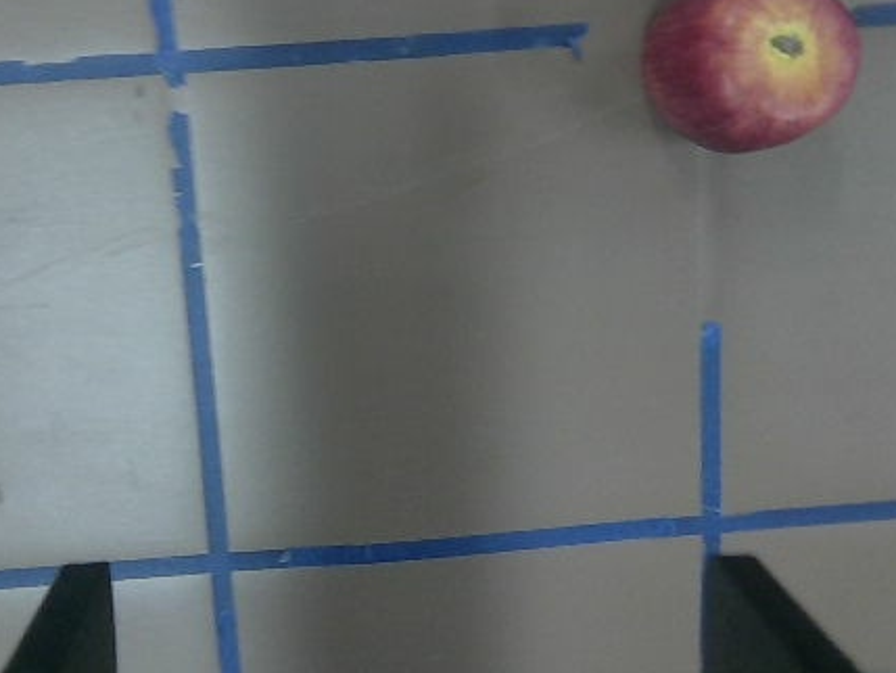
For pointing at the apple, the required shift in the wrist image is up.
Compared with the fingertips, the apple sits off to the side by 5.8 in right.
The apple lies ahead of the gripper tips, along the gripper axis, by 8.7 in.
